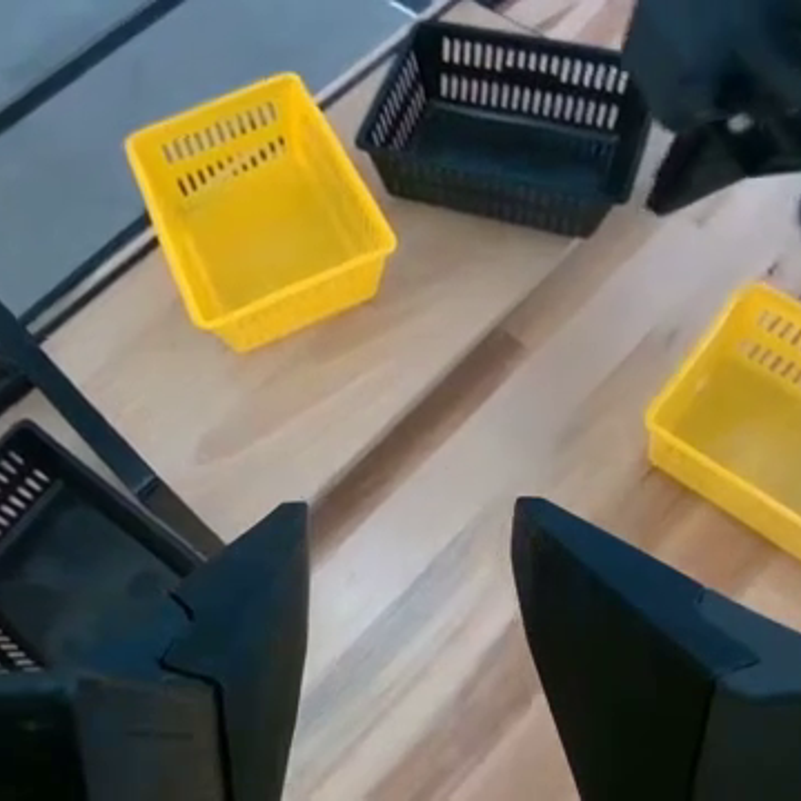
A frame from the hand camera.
**To reach the black basket at 36,566 from the image centre, should the gripper move towards or away from the image's left edge?**
Towards.

**If the black basket at 36,566 were pushed to the left in the image, would it end up nearer the photo's centre?**
No.

